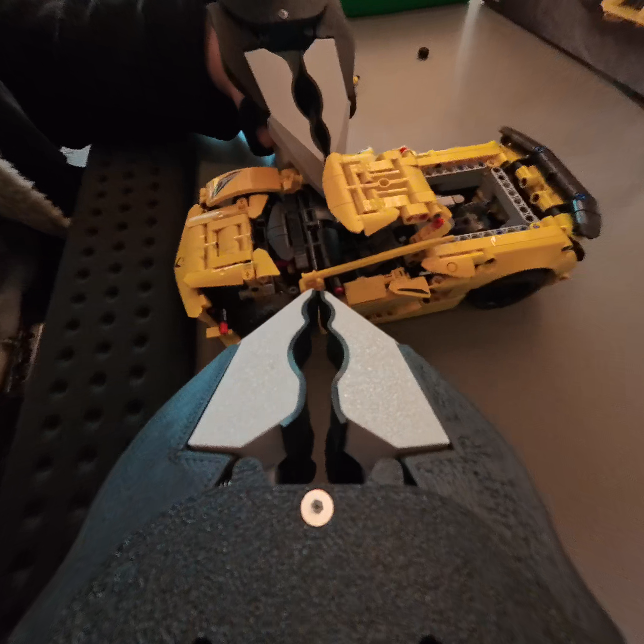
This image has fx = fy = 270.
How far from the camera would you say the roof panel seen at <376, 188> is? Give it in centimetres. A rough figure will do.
16 centimeters
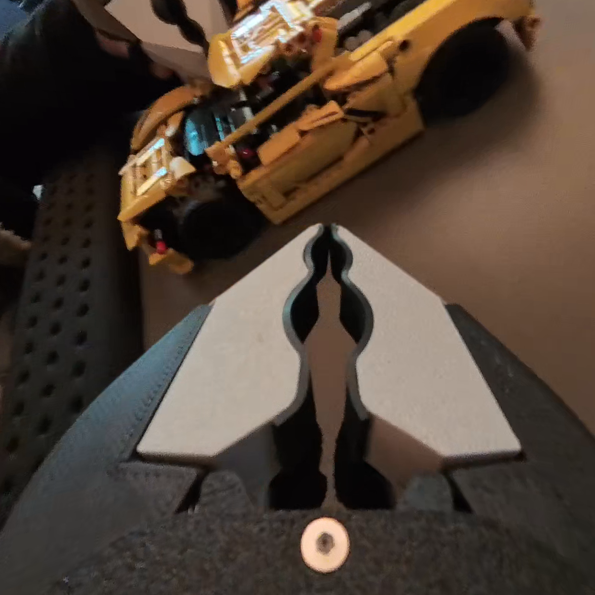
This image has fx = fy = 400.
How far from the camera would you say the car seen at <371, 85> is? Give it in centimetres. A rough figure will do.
19 centimeters
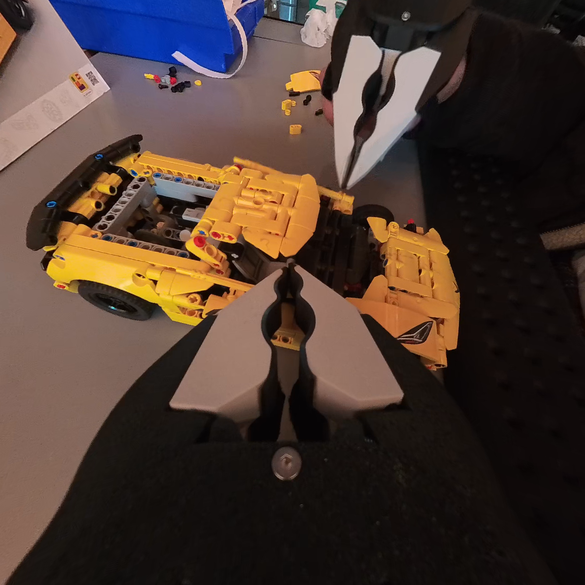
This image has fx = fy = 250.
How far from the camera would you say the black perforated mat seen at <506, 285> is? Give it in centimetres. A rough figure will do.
19 centimeters
